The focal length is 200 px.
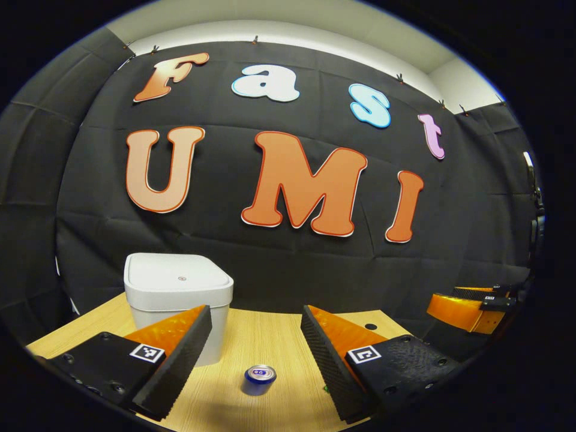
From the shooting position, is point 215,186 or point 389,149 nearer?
point 215,186

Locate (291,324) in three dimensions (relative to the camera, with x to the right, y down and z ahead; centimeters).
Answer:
(3.2, 46.3, 62.4)

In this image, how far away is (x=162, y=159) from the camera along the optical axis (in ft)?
1.65

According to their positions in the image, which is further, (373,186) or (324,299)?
(324,299)

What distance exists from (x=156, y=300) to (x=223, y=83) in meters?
0.77

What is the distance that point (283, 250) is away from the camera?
59.6 centimetres

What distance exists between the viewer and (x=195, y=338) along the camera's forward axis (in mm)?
90

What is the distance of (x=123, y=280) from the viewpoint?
570mm

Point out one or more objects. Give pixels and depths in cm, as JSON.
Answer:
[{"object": "white square plastic bin", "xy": [177, 299], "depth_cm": 25.4}]

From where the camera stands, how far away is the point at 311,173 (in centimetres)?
55.5

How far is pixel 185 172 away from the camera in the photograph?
0.51m

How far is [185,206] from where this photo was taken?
1.738ft

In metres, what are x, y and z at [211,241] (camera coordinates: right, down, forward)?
(-0.238, 0.091, 0.561)

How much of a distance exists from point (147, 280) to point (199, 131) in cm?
48.5

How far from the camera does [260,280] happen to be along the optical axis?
61.4 centimetres

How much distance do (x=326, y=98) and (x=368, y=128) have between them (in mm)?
192

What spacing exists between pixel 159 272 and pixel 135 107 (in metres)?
0.74
